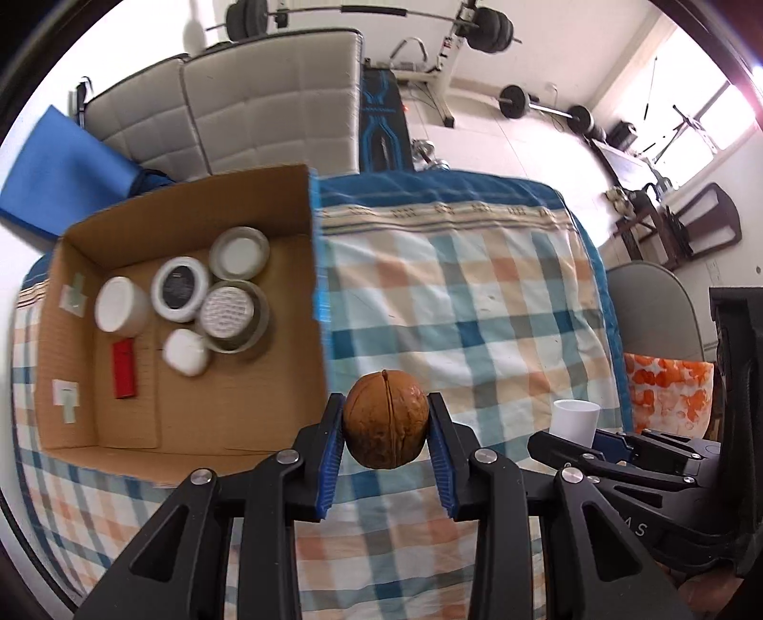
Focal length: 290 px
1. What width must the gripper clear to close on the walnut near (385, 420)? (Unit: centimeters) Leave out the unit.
3.1
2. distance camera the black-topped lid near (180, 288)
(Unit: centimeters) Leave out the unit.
24.5
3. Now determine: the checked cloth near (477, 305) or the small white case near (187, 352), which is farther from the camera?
checked cloth
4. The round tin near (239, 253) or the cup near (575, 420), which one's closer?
cup
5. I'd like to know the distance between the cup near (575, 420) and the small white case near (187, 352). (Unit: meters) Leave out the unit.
0.328
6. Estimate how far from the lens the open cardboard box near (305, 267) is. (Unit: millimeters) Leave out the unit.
291
